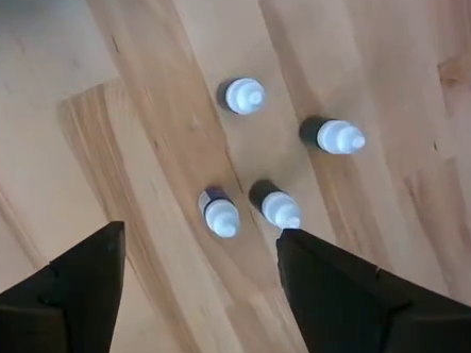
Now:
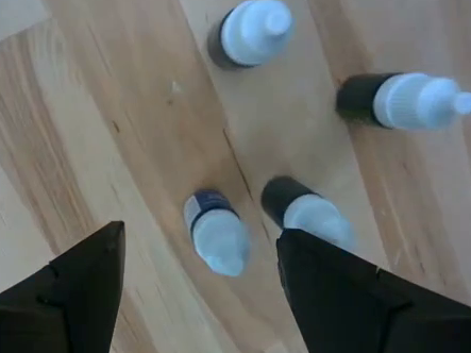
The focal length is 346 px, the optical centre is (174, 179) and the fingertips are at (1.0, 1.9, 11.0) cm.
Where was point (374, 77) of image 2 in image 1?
[318, 120]
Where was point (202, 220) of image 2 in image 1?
[210, 206]
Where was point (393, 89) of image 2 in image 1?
[326, 131]
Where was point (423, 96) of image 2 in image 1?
[340, 136]
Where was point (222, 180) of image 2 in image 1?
[224, 180]
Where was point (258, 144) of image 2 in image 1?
[248, 158]
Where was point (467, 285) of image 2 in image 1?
[390, 255]
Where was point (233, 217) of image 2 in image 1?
[230, 205]
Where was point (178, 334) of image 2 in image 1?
[191, 287]
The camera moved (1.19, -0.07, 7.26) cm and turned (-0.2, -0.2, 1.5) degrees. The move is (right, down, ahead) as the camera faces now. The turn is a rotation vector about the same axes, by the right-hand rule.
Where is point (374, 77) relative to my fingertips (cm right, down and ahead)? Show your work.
Match in image 1: (318, 120)
Lens distortion: small
Corrected for the turn = (318, 120) rotated by (0.2, 0.2, -1.5) degrees = (318, 115)
Parallax in x = 318 − 374 = -56 px
Pixels from centre = 318 − 174 = 144 px
Depth = (focal length × move right − pixels from centre × move ahead) ÷ parallax = (346 × 1.19 − 144 × 7.26) ÷ (-56) = (411.74 − 1045.44) ÷ (-56) = -633.7 ÷ (-56) = 11.3 cm
Right of the camera = (x − centre x) × depth ÷ focal length = (374 − 174) × 11.3 ÷ 346 = 6.5 cm
Down from the camera = (y − centre y) × depth ÷ focal length = (77 − 179) × 11.3 ÷ 346 = -3.3 cm
From the fingertips = (right, down, depth) − fingertips = (6.5, -3.3, 11.3) − (1.0, 1.9, 11.0) = (5.5, -5.2, 0.3) cm
If I closed now, would that point be between the fingertips? no
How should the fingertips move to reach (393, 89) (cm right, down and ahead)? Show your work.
Match in image 1: (326, 131)
Lens distortion: small
Corrected for the turn = (326, 131) rotated by (0.2, 0.2, -1.5) degrees = (326, 126)
Parallax in x = 326 − 393 = -67 px
Pixels from centre = 326 − 174 = 152 px
Depth = (focal length × move right − pixels from centre × move ahead) ÷ parallax = (346 × 1.19 − 152 × 7.26) ÷ (-67) = (411.74 − 1103.52) ÷ (-67) = -691.78 ÷ (-67) = 10.3 cm
Right of the camera = (x − centre x) × depth ÷ focal length = (393 − 174) × 10.3 ÷ 346 = 6.5 cm
Down from the camera = (y − centre y) × depth ÷ focal length = (89 − 179) × 10.3 ÷ 346 = -2.7 cm
From the fingertips = (right, down, depth) − fingertips = (6.5, -2.7, 10.3) − (1.0, 1.9, 11.0) = (5.5, -4.6, -0.7) cm
If I closed now, would that point be between the fingertips? no
